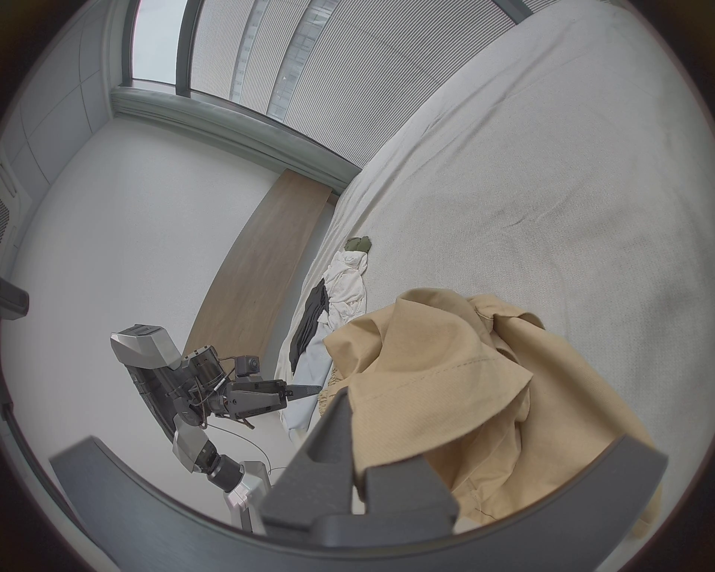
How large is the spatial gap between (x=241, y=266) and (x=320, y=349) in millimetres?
758

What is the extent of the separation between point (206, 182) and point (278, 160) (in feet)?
1.707

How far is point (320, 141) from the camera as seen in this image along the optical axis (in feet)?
3.758

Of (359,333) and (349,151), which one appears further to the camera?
(349,151)

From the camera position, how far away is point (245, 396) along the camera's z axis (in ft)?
0.626

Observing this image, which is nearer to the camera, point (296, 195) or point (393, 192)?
point (393, 192)

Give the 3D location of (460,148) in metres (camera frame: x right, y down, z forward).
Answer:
(0.210, -0.278, 0.306)

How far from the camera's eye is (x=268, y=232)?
3.507 ft

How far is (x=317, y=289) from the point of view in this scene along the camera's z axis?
0.668 m

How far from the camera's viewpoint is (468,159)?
0.279m

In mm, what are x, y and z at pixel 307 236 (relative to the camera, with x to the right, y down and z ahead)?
(-311, -316, 1174)

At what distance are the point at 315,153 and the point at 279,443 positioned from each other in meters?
1.792

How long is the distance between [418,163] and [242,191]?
1.188 m

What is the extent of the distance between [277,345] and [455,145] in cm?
106.0

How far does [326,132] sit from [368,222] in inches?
38.77

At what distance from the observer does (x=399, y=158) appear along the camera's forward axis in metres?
0.619

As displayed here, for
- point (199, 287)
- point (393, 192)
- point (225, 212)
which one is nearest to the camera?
point (393, 192)

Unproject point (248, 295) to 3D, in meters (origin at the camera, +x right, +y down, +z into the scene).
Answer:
(-0.570, 0.047, 0.935)

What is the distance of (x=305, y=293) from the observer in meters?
0.966

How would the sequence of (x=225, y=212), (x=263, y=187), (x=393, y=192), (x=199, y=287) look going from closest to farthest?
(x=393, y=192) → (x=199, y=287) → (x=225, y=212) → (x=263, y=187)

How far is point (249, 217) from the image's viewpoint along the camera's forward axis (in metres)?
1.086

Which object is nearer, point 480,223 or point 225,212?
point 480,223

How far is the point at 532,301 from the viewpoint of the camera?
0.134 meters
